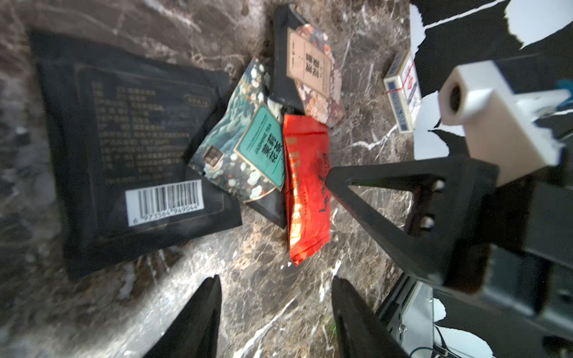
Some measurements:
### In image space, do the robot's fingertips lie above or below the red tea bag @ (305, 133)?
below

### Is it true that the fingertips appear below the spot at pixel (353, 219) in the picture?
yes

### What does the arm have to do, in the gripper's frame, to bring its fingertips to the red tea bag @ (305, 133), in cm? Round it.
right 2 cm, then up 4 cm, then forward 9 cm

